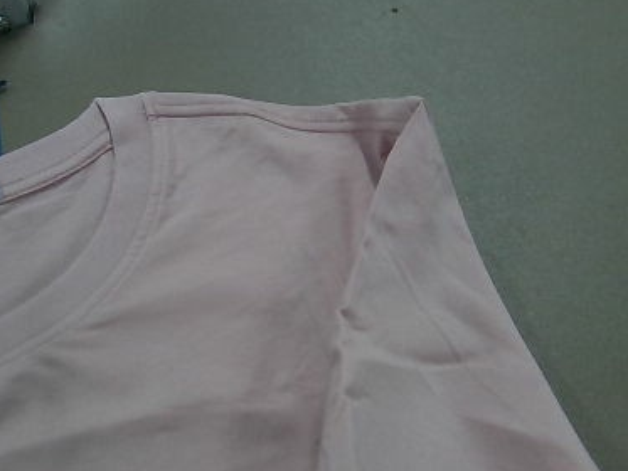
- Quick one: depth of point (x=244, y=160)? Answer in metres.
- About 0.314 metres
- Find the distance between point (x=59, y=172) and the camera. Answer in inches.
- About 12.4 inches
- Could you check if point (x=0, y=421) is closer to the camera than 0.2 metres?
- No
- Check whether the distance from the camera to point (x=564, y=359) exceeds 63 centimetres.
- No
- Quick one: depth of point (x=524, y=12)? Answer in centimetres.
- About 34.5 centimetres
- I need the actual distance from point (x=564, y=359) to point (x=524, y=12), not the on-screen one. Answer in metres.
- About 0.158 metres
